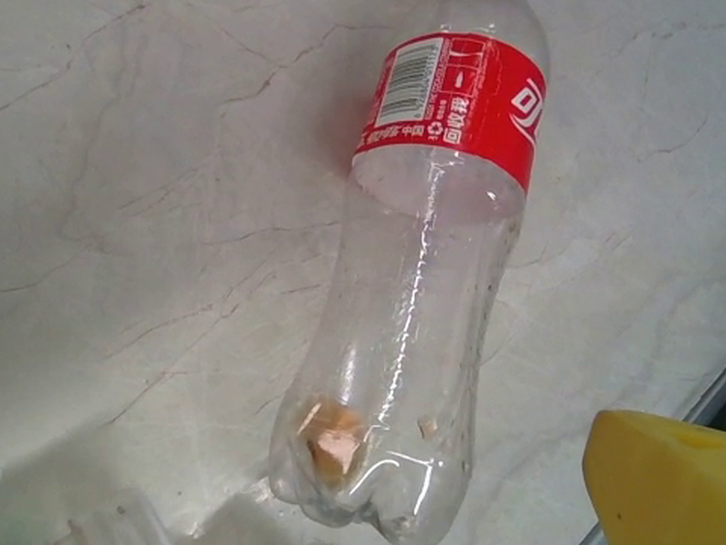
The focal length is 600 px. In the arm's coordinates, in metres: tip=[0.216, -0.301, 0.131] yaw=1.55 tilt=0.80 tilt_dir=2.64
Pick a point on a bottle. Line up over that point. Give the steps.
Bottle: pixel (371, 447)
Where the gripper would land: (133, 406)
Gap right in the image ≈ 0.055 m
Gap up in the image ≈ -0.010 m
Image right, in the arm's axes = (cos(yaw), sin(yaw)) = (cos(1.55), sin(1.55)) = (0.021, 1.000)
Image up, in the arm's axes = (-sin(yaw), cos(yaw)) = (-1.000, 0.021)
Move = gap right × image right + gap up × image up = 0.055 × (0.021, 1.000) + (-0.010) × (-1.000, 0.021) = (0.011, 0.055) m
New position = tip + move = (0.216, -0.301) + (0.011, 0.055) = (0.227, -0.246) m
Distance to move = √(0.011² + 0.055²) = 0.056 m
Lined up before the move (within 0.02 m)? 0.056 ≥ 0.02, so no
